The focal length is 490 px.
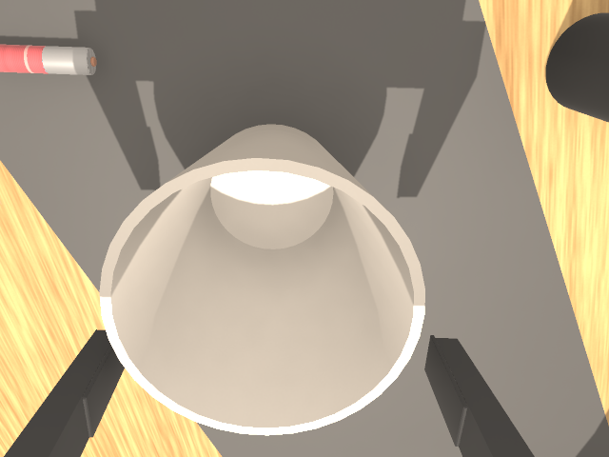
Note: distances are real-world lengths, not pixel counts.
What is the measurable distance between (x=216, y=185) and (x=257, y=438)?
0.157 metres

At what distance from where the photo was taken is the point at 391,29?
7.72 inches

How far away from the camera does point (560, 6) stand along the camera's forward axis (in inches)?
7.69

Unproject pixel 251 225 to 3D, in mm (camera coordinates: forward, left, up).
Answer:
(224, 24, 1)

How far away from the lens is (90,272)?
9.27 inches

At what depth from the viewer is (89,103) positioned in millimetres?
203

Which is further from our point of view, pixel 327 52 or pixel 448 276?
pixel 448 276

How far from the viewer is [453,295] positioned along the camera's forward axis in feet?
0.811

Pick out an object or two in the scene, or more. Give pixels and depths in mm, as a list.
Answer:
- battery (35,59): 185 mm
- cup (263,288): 204 mm

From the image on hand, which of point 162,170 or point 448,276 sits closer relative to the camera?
point 162,170

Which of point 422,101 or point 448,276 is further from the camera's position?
point 448,276

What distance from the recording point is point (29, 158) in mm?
211

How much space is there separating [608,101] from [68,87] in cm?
20.3

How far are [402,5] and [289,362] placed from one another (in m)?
0.142

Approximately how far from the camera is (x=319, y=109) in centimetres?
20.7

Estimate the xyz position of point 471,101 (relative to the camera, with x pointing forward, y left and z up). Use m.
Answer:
(0.209, -0.070, 0.053)

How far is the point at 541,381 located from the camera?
0.889 feet

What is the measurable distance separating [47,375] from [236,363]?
15.4 cm
